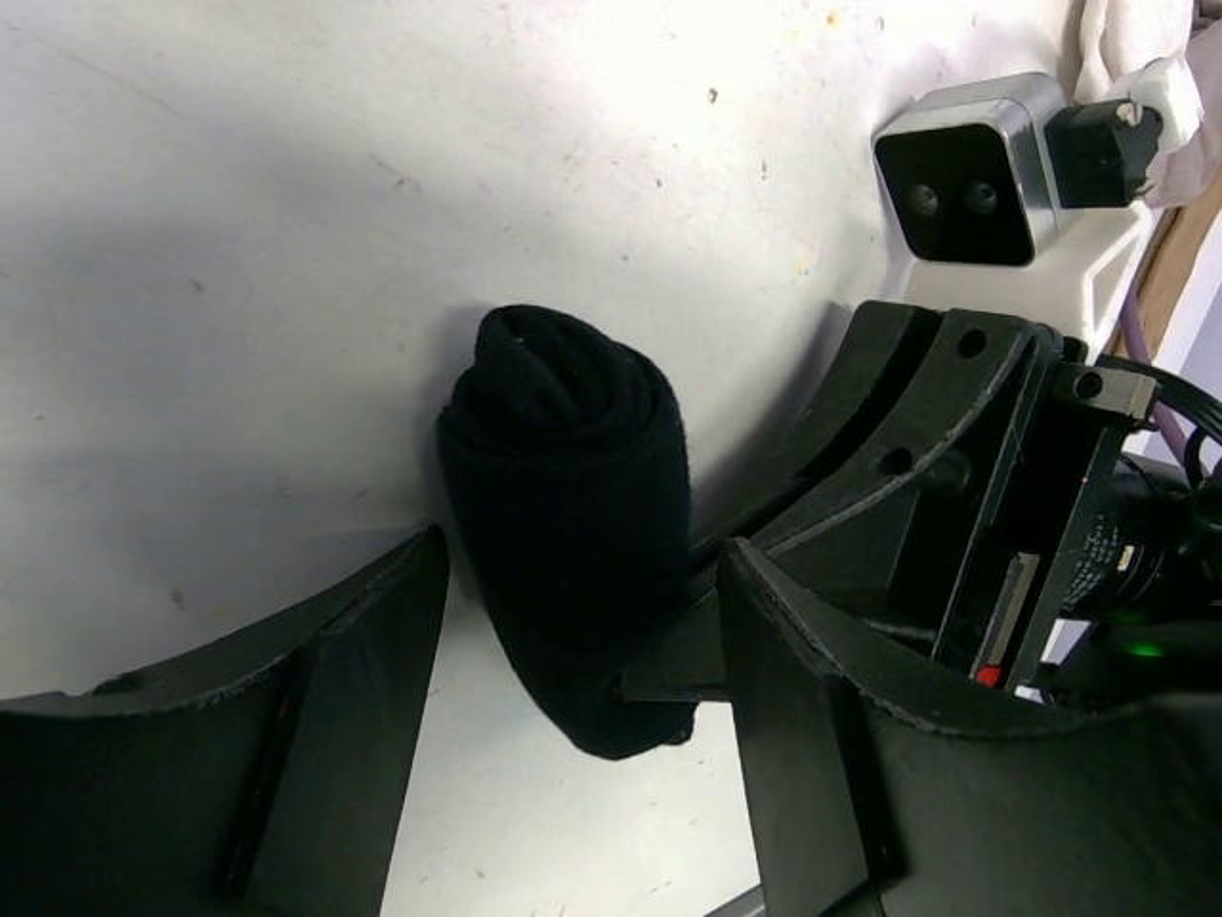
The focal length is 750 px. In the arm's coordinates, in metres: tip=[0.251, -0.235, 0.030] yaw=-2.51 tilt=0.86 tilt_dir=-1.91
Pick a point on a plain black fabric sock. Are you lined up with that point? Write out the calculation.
Plain black fabric sock: at (562, 444)
Spot straight below the gripper: (578, 552)
Gap right in the picture ≈ -0.005 m
Gap up in the picture ≈ 0.025 m
Picture right, in the arm's axes = (cos(yaw), sin(yaw)) = (cos(-2.51), sin(-2.51)) = (-0.807, -0.590)
Picture up, in the arm's axes = (-sin(yaw), cos(yaw)) = (0.590, -0.807)
Move = gap right × picture right + gap up × picture up = -0.005 × (-0.807, -0.590) + 0.025 × (0.590, -0.807) = (0.019, -0.017) m
Goal = tip + move = (0.251, -0.235) + (0.019, -0.017) = (0.270, -0.252) m
Length of the move = √(0.019² + (-0.017)²) = 0.025 m
Lined up (within 0.02 m)? 0.025 ≥ 0.02, so no
